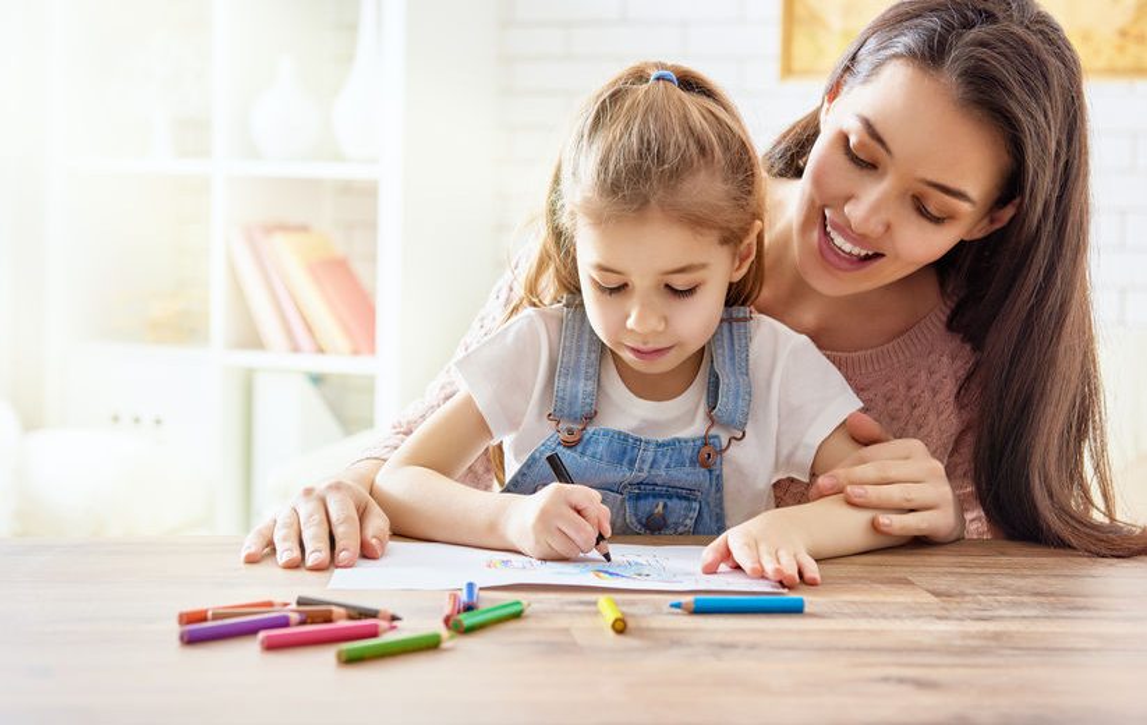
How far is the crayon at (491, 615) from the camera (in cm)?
104.7
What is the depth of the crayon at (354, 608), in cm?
105.6
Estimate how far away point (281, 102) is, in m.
3.361
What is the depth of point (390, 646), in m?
0.964
